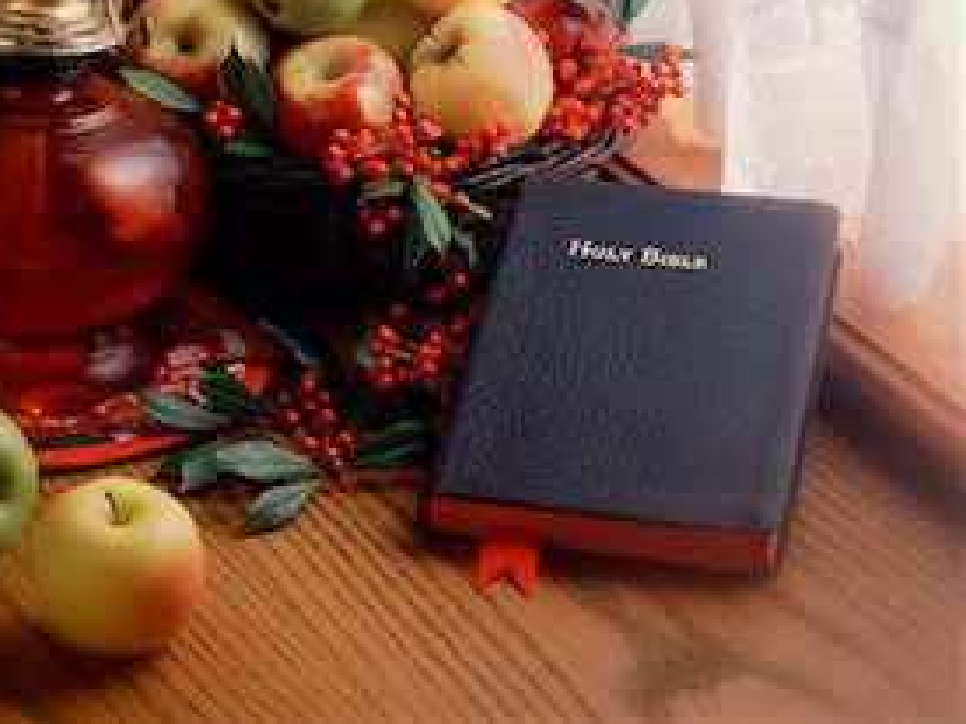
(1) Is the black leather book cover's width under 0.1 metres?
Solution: no
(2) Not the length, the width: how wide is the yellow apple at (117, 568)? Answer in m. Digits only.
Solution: 0.07
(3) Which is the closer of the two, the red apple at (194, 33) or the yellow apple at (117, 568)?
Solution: yellow apple
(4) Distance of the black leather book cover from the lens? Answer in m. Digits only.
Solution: 1.56
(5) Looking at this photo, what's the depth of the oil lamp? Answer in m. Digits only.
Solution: 1.61
